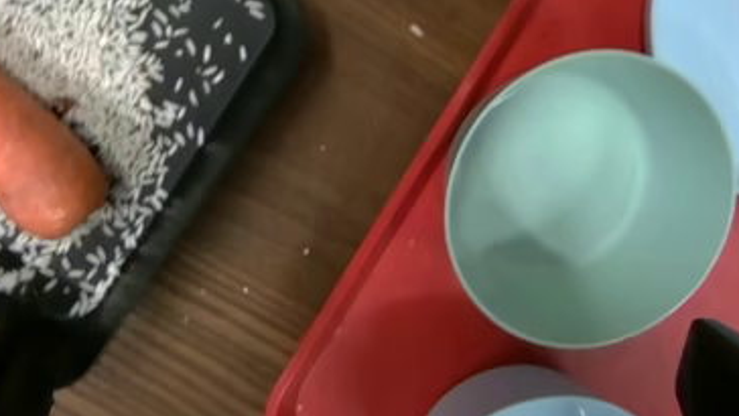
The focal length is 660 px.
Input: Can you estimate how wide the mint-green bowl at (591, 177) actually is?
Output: roughly 118 millimeters
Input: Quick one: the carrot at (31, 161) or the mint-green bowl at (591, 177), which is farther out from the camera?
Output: the mint-green bowl
